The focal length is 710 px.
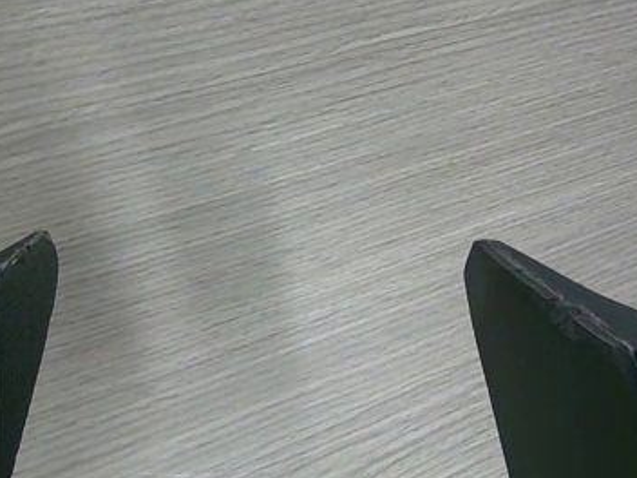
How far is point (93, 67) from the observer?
239mm

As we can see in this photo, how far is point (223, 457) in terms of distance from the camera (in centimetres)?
25.2

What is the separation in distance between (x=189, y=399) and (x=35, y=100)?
4.50 inches

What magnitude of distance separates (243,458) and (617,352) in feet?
0.611

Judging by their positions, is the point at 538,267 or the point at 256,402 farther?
the point at 256,402

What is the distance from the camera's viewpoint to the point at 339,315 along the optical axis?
26.9 centimetres

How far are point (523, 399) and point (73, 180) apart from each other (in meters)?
0.169

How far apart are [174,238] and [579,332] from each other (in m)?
0.171

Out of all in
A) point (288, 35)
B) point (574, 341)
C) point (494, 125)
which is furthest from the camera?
point (494, 125)

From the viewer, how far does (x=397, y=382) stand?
27.6 cm

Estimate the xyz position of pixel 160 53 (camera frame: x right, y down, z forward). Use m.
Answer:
(-0.057, -0.066, 0.247)

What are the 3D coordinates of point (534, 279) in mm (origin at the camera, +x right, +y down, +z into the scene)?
(35, 6, 119)

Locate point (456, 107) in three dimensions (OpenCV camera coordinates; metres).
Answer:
(0.057, -0.054, 0.291)

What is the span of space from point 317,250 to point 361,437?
70 mm

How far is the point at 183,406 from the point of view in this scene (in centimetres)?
24.7

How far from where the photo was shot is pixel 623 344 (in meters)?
0.091

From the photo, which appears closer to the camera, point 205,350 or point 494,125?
point 205,350

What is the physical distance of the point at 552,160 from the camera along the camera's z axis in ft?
1.006

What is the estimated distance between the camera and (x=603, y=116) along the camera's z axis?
31.8 cm

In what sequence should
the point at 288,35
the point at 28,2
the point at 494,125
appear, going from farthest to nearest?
the point at 494,125 → the point at 288,35 → the point at 28,2

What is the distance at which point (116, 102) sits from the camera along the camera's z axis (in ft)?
0.793

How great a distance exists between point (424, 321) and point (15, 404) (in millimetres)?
182

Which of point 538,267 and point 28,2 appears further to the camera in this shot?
point 28,2
